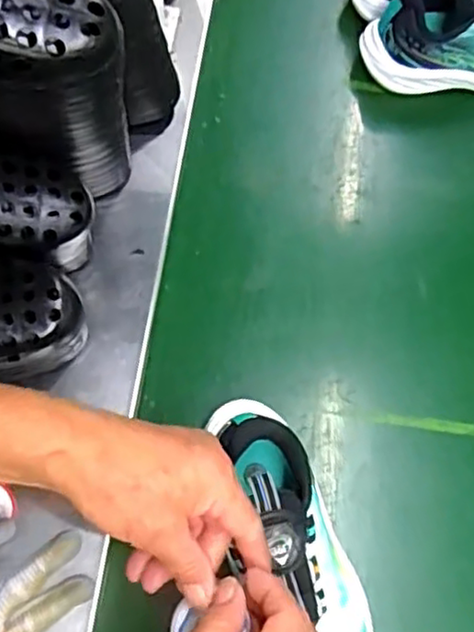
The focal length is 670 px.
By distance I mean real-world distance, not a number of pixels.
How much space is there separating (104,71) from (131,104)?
182 mm

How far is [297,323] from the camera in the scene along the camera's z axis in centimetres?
58.9

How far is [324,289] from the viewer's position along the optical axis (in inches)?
23.61

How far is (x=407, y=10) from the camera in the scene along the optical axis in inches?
22.95

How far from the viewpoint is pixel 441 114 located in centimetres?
65.9

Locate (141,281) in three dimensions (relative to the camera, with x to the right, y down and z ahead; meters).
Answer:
(-0.079, -0.029, 0.567)

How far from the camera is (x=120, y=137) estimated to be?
515 millimetres

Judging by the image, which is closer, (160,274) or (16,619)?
(16,619)

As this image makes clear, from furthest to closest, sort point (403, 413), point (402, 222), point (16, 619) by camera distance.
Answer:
point (402, 222)
point (403, 413)
point (16, 619)

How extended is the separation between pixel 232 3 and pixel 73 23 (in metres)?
0.368

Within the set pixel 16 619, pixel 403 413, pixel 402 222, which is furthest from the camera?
pixel 402 222

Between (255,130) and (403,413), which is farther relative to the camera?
(255,130)

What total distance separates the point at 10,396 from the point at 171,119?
13.77 inches

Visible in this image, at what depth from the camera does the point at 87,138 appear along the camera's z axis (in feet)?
1.586

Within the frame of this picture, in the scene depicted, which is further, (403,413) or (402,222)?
(402,222)

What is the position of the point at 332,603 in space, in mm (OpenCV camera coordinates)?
(66, 198, 460)

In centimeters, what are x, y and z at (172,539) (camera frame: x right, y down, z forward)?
(-3.6, 12.4, 37.5)

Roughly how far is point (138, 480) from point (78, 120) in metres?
0.241

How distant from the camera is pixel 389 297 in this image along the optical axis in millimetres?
597

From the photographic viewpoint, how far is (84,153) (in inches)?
19.79

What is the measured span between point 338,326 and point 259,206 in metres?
0.138

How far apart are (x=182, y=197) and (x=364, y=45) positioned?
0.238 m

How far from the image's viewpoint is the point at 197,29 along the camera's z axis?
0.671 metres
